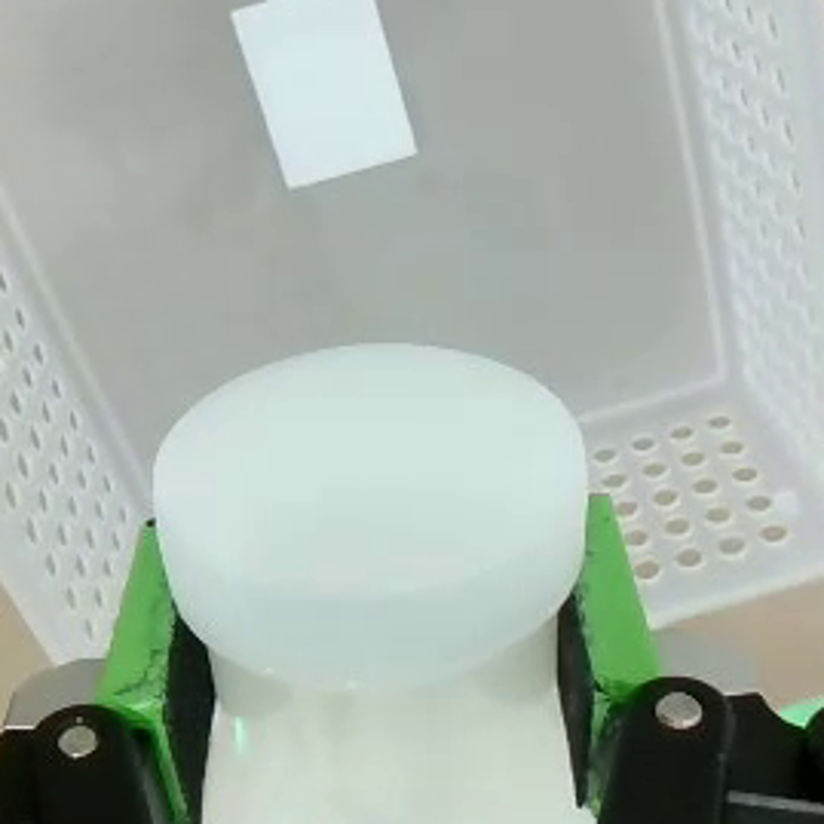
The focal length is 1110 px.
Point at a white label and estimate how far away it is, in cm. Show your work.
Position in the image: (326, 81)
Endpoints: (259, 103), (391, 63)
Span in pixels = sqrt((391 - 259)^2 + (103 - 63)^2) = 138 px
True span ≈ 3.5 cm
Depth = focal length * true span / span in pixels = 1110 * 3.5 / 138 = 28.2 cm
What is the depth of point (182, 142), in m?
0.29
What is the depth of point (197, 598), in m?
0.12
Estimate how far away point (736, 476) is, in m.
0.31
